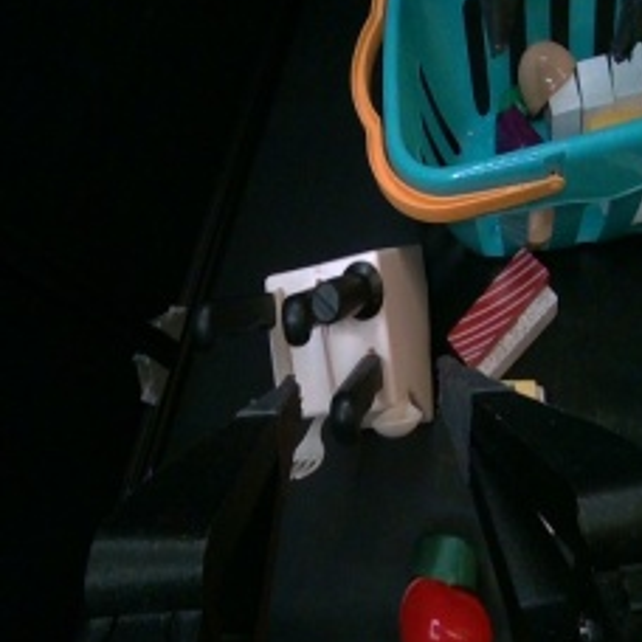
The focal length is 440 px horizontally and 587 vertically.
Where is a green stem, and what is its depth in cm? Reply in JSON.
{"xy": [451, 561], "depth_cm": 26.6}
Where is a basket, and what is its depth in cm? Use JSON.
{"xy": [451, 206], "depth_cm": 24.4}
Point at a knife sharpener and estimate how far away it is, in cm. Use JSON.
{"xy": [361, 342], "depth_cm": 24.5}
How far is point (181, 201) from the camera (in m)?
0.439
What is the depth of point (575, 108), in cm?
33.0
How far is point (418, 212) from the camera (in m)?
0.255
